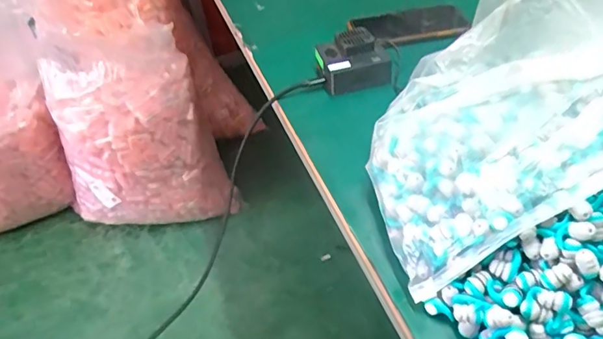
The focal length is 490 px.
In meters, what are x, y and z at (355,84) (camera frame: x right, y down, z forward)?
(0.064, -0.101, 0.584)

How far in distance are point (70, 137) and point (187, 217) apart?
37.5 cm

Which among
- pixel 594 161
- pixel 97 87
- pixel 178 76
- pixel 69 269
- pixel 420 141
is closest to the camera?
pixel 594 161

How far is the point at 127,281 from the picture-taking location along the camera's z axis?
4.554ft

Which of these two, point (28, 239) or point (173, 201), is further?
point (28, 239)

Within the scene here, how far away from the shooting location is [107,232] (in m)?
1.471

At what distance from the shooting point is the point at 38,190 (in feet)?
4.661

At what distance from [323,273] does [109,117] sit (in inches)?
25.86

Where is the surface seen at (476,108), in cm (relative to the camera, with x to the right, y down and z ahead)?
(15.0, -5.2, 42.2)

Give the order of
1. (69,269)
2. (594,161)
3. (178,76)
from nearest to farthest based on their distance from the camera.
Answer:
(594,161) < (178,76) < (69,269)

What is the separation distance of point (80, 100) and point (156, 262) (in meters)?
0.500

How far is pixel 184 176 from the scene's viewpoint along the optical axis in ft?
4.306

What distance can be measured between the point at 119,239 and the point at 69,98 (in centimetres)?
46.6

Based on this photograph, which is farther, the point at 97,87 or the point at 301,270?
the point at 301,270

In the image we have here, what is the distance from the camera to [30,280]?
1440mm

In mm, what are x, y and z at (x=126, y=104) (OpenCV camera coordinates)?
(-423, -158, 1187)

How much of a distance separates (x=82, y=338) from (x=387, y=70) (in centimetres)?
111.2

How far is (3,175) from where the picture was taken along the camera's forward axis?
1376 mm

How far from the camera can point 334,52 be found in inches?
23.46

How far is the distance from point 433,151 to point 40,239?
4.717ft

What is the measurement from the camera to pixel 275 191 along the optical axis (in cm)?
152.3

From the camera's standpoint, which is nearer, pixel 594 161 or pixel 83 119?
pixel 594 161

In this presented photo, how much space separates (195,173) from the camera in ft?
4.353
